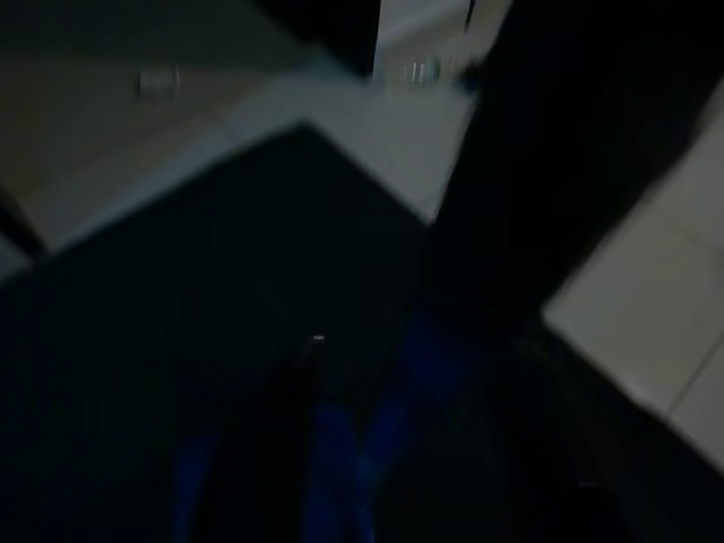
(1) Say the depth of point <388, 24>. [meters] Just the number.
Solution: 1.108
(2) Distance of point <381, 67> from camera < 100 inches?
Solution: Yes.
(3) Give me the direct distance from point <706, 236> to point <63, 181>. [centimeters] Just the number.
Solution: 133.0
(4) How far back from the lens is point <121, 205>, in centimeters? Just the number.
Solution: 92.1
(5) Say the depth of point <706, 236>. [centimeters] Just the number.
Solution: 93.5
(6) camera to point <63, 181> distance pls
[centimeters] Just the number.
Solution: 94.7
